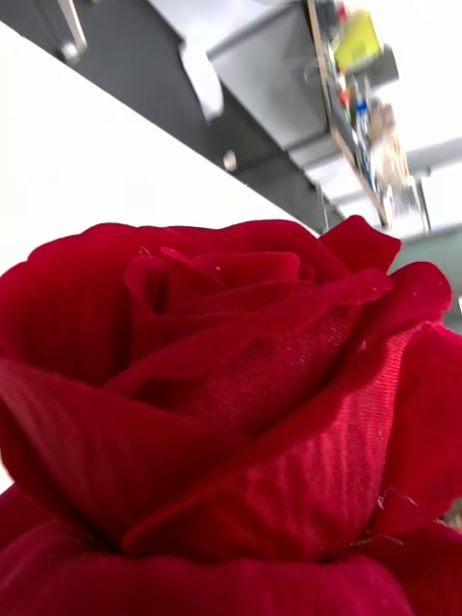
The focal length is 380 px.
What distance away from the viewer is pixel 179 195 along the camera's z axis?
0.473 meters

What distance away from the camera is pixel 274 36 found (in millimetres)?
2026

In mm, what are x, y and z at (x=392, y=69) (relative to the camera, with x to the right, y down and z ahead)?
(937, -1372, 2144)

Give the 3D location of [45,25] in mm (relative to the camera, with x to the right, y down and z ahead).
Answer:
(-604, -935, 1232)

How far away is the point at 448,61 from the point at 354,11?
774 millimetres

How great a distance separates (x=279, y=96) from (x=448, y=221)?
2.655 metres

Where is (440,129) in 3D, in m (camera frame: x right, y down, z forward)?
(1.620, -1.373, 2.862)

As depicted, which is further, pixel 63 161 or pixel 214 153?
pixel 214 153

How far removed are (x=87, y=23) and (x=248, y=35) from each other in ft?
3.100

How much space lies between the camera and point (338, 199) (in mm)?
3974

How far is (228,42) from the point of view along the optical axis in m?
2.044

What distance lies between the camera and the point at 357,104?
2.099 m

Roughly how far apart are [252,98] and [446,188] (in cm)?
221.4

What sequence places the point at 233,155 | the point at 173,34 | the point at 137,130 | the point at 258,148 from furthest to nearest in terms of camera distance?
1. the point at 258,148
2. the point at 233,155
3. the point at 173,34
4. the point at 137,130

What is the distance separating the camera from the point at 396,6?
1.893 m

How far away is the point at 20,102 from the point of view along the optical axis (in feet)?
0.989

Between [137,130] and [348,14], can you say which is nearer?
[137,130]

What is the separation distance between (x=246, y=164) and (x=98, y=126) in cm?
174.4

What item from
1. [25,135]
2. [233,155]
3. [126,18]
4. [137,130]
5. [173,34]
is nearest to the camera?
[25,135]

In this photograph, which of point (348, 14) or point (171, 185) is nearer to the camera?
point (171, 185)

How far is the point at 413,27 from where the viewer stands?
2016mm

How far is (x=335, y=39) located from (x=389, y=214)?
1.419 meters

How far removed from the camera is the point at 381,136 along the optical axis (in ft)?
8.153
